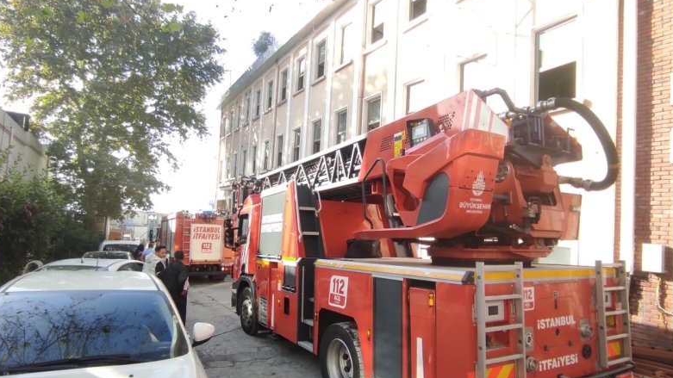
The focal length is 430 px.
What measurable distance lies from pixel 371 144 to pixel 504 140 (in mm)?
1954

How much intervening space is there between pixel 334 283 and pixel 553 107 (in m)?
2.90

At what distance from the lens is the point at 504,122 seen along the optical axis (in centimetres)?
412

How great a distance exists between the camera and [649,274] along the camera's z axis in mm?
7014

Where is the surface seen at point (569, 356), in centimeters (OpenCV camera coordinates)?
(202, 146, 371)

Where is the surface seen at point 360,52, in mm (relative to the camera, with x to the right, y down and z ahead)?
(802, -4562, 14500)

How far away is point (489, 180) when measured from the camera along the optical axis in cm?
374

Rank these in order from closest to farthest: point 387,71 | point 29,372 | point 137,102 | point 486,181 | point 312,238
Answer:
point 29,372
point 486,181
point 312,238
point 387,71
point 137,102

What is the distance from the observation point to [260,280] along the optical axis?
7.29 m

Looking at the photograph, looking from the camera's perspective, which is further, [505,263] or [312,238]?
[312,238]

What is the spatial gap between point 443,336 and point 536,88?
744 centimetres

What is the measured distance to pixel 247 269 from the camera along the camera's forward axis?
26.2ft

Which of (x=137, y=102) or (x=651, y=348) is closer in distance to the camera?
(x=651, y=348)

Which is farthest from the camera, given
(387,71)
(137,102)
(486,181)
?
(137,102)

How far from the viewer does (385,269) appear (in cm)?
398

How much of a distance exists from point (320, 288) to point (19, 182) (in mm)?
8308

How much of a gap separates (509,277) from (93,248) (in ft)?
73.1

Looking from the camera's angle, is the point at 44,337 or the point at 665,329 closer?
the point at 44,337

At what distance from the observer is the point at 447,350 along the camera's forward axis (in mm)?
3194

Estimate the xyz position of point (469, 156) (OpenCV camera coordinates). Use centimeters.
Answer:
(112, -27, 364)

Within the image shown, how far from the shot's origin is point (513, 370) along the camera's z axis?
327 centimetres

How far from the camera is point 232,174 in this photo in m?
27.6

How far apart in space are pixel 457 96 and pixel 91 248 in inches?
851
